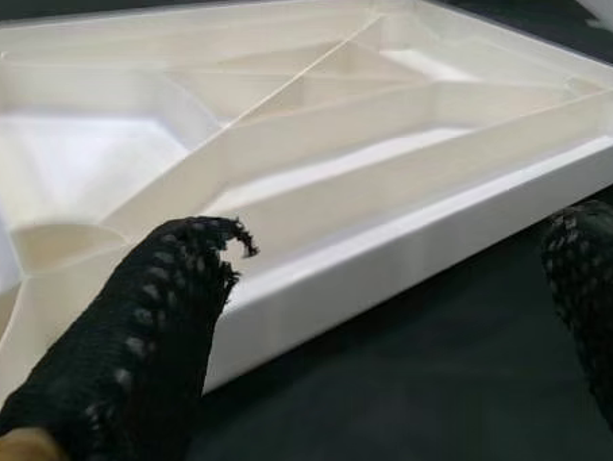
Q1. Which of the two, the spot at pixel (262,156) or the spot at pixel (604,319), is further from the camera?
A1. The spot at pixel (262,156).

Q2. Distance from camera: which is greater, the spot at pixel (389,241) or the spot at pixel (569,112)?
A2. The spot at pixel (569,112).

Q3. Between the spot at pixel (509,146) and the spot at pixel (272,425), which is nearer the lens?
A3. The spot at pixel (272,425).

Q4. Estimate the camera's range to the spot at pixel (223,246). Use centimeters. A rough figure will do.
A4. ~9 centimeters.

